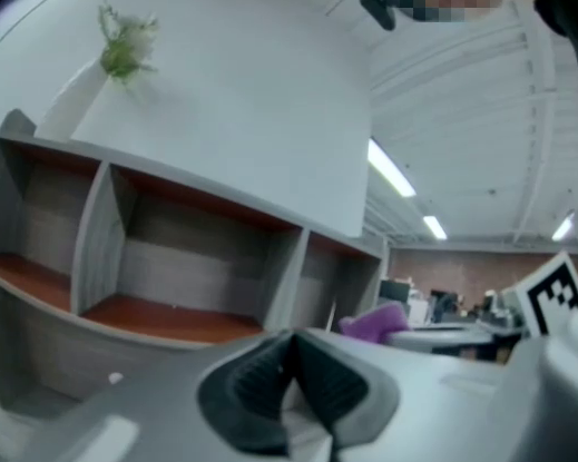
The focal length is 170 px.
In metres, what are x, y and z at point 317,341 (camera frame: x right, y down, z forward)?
(0.017, 0.063, 0.083)

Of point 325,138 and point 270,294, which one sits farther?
point 325,138

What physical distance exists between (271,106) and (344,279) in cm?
54.7

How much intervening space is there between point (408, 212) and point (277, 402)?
3.932 m

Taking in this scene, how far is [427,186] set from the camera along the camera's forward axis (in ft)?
7.269

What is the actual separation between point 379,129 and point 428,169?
0.990 m

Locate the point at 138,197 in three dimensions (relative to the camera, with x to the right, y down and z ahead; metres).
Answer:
(-0.292, -0.072, 0.264)

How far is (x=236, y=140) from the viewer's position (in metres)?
0.370

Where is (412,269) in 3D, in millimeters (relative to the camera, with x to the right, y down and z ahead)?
(3477, 1035, 3986)

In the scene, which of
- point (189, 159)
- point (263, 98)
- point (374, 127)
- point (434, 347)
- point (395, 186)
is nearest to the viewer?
point (434, 347)

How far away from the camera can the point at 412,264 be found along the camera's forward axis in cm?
403.7

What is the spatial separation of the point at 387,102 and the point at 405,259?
171.45 inches

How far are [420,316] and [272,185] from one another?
2394mm

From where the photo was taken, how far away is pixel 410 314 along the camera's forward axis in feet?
5.682

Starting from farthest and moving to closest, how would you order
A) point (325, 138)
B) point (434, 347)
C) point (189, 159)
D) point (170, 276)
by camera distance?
point (325, 138), point (189, 159), point (170, 276), point (434, 347)

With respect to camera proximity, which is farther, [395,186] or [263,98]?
[395,186]

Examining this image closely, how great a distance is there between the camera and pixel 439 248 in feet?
11.549

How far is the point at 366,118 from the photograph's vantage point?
67.5 cm

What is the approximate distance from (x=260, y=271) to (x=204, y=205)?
0.184 m

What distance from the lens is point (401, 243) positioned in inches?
169.60

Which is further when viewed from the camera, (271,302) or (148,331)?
(271,302)

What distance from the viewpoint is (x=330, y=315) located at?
47.0 cm

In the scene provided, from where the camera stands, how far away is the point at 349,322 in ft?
0.538
